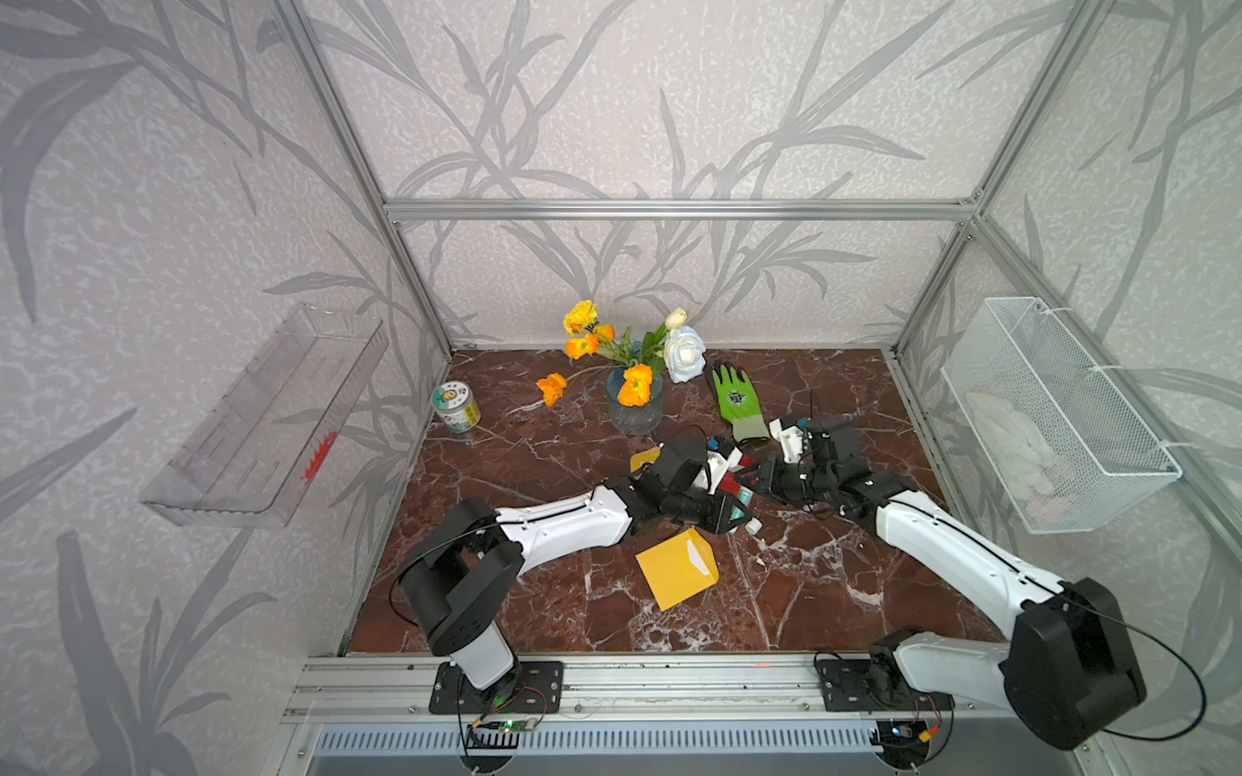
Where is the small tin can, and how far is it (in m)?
(455, 401), 1.019 m
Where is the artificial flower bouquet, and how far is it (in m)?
(676, 346), 0.745 m
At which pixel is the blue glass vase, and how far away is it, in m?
(626, 420), 1.083 m
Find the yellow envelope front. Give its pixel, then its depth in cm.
(682, 567), 87.6 cm
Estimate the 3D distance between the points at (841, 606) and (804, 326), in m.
0.678
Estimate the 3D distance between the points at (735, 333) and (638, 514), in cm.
73.8
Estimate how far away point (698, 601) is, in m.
0.840
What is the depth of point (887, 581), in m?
0.865
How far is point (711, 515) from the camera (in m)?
0.731
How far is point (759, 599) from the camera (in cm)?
84.0
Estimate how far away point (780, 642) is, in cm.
79.6
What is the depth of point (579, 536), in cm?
55.4
